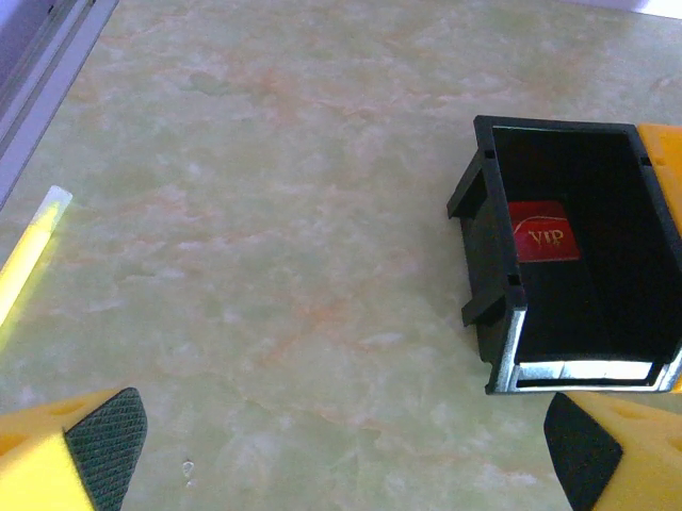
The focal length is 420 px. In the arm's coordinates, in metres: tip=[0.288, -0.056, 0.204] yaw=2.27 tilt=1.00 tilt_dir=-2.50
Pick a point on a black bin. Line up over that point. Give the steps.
Black bin: pixel (485, 277)
Where the gripper would land: (317, 443)
Error right in the picture ~ 0.108 m
Error up in the picture ~ 0.102 m
Picture right, in the arm's axes = (cos(yaw), sin(yaw)) = (cos(2.27), sin(2.27)) = (-0.644, 0.765)
Picture up, in the arm's axes = (-sin(yaw), cos(yaw)) = (-0.765, -0.644)
Move = error right * picture right + error up * picture up = 0.108 * (-0.644, 0.765) + 0.102 * (-0.765, -0.644) = (-0.148, 0.017) m
Goal = tip + move = (0.288, -0.056) + (-0.148, 0.017) = (0.140, -0.039) m
Distance to move = sqrt((-0.148)**2 + 0.017**2) = 0.149 m
Lined up to begin with (within 0.02 m)? 0.149 >= 0.02, so no
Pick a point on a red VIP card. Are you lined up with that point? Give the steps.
Red VIP card: pixel (546, 230)
Where the gripper would land: (317, 443)
Error right in the picture ~ 0.178 m
Error up in the picture ~ 0.161 m
Picture right, in the arm's axes = (cos(yaw), sin(yaw)) = (cos(2.27), sin(2.27)) = (-0.644, 0.765)
Picture up, in the arm's axes = (-sin(yaw), cos(yaw)) = (-0.765, -0.644)
Move = error right * picture right + error up * picture up = 0.178 * (-0.644, 0.765) + 0.161 * (-0.765, -0.644) = (-0.238, 0.032) m
Goal = tip + move = (0.288, -0.056) + (-0.238, 0.032) = (0.050, -0.024) m
Distance to move = sqrt((-0.238)**2 + 0.032**2) = 0.240 m
Lined up (within 0.02 m)? 0.240 >= 0.02, so no
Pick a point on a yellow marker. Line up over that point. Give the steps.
Yellow marker: pixel (27, 261)
Where the gripper would land: (317, 443)
Error right in the picture ~ -0.208 m
Error up in the picture ~ 0.110 m
Picture right, in the arm's axes = (cos(yaw), sin(yaw)) = (cos(2.27), sin(2.27)) = (-0.644, 0.765)
Picture up, in the arm's axes = (-sin(yaw), cos(yaw)) = (-0.765, -0.644)
Move = error right * picture right + error up * picture up = -0.208 * (-0.644, 0.765) + 0.110 * (-0.765, -0.644) = (0.050, -0.230) m
Goal = tip + move = (0.288, -0.056) + (0.050, -0.230) = (0.338, -0.286) m
Distance to move = sqrt(0.050**2 + (-0.230)**2) = 0.235 m
Lined up to begin with (within 0.02 m)? 0.235 >= 0.02, so no
